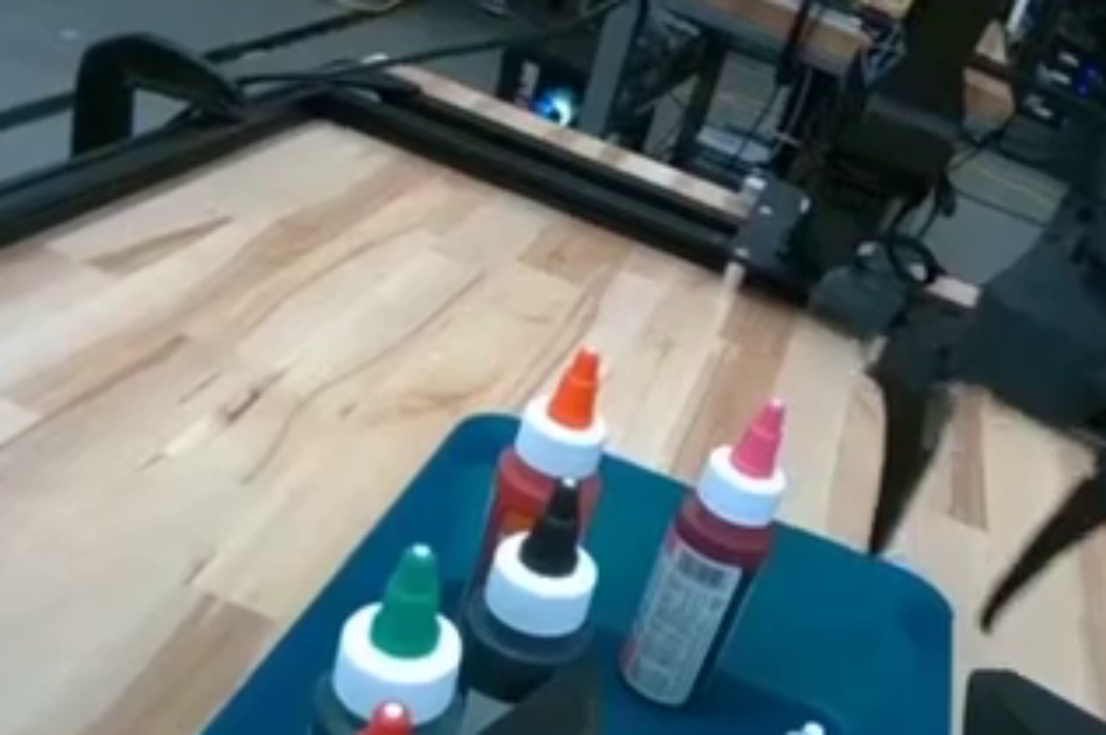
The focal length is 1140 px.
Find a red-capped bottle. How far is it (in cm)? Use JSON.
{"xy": [719, 544], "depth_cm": 37.2}
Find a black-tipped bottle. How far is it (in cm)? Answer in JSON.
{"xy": [523, 624], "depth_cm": 29.5}
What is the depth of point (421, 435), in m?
0.506
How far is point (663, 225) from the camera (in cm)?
78.2
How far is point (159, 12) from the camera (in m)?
3.439
